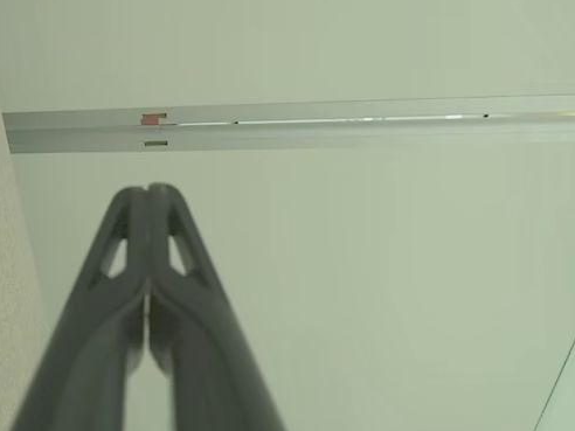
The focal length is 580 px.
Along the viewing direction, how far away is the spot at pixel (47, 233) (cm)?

87

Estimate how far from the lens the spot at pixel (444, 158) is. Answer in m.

0.87

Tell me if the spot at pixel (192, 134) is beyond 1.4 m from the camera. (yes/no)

No.

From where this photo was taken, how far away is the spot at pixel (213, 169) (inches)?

33

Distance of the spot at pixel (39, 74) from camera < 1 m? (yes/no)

Yes.

